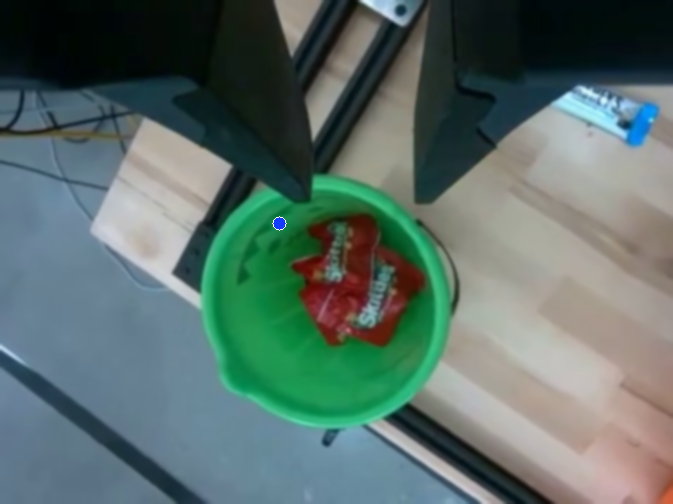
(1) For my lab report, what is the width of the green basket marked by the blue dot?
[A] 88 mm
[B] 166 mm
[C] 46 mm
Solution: [B]
